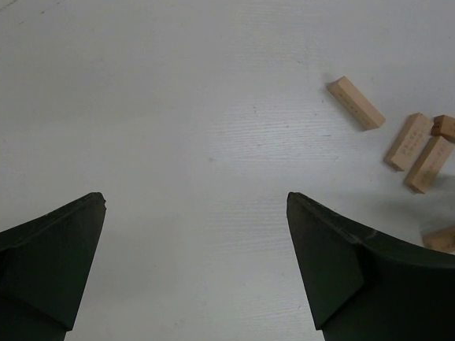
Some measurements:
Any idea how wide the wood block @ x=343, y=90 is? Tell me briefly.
The span of the wood block @ x=343, y=90 from edge to edge is 2.3 centimeters.
